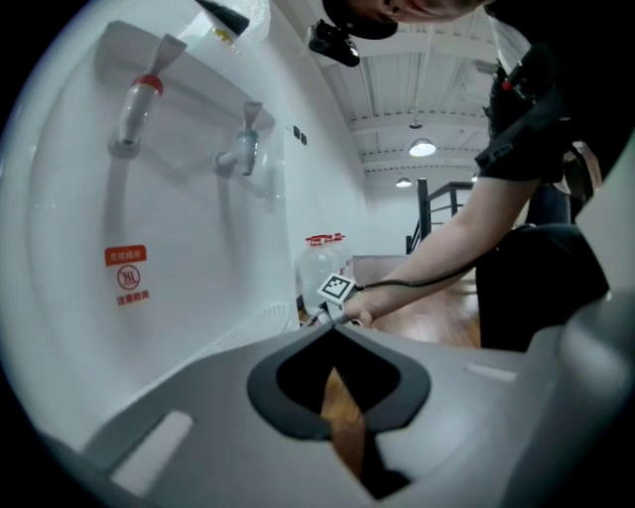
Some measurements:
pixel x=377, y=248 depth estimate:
407.8 centimetres
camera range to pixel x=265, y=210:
20.0 centimetres
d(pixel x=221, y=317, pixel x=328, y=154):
183.2 centimetres
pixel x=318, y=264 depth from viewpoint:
84.6 centimetres
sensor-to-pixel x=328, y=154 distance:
151.6 centimetres
